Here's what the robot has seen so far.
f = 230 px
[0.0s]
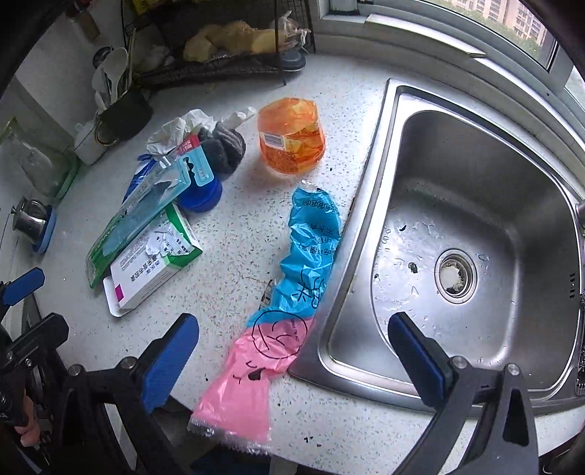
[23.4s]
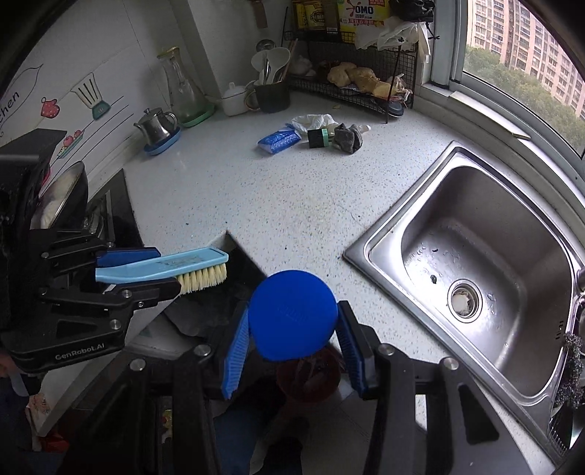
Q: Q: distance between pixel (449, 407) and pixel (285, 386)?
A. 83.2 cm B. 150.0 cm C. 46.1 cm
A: A. 83.2 cm
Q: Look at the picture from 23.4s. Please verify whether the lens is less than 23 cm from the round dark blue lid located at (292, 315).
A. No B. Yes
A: B. Yes
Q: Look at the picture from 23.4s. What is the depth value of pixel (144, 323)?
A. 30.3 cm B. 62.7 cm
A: A. 30.3 cm
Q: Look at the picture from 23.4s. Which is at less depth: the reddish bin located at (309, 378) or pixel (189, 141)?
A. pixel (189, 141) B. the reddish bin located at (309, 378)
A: A. pixel (189, 141)
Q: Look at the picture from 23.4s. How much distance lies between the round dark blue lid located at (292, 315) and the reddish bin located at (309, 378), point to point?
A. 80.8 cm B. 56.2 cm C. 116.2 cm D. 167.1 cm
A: A. 80.8 cm
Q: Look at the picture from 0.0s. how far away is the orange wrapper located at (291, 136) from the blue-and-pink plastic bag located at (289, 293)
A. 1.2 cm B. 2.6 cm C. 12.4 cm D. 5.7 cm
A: C. 12.4 cm
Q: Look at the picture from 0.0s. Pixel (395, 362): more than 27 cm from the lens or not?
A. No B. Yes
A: A. No
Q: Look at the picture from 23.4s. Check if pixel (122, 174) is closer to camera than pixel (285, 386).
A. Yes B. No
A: A. Yes
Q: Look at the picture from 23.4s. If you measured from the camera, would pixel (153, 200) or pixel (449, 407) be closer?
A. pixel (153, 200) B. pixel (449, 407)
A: B. pixel (449, 407)
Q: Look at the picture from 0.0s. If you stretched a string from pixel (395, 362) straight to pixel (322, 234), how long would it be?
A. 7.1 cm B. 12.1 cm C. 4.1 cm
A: B. 12.1 cm
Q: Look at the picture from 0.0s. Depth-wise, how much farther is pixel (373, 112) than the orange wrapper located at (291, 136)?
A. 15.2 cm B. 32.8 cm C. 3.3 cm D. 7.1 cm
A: D. 7.1 cm
